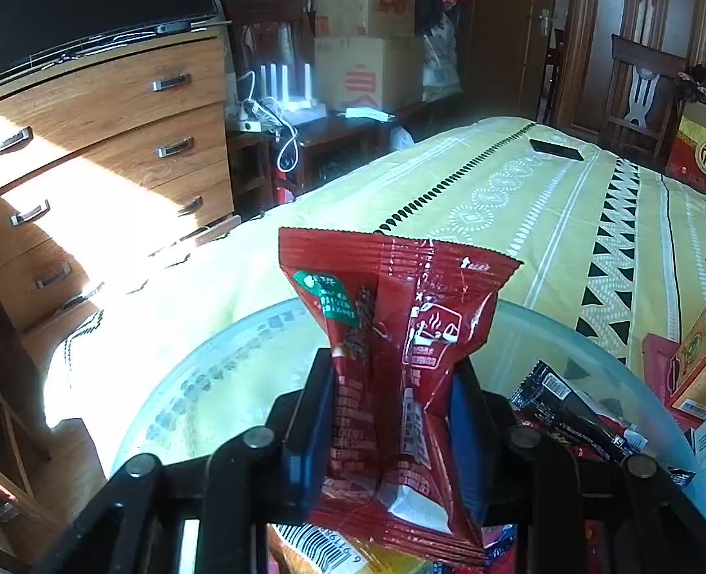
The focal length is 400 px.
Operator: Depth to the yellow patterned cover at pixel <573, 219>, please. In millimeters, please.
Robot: 645
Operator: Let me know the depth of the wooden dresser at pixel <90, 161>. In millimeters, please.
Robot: 748
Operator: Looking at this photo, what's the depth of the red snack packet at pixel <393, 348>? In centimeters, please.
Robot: 11.3
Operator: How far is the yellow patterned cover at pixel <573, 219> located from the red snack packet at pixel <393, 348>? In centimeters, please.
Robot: 67.9
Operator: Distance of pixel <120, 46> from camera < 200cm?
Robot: yes
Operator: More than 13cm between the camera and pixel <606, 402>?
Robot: yes
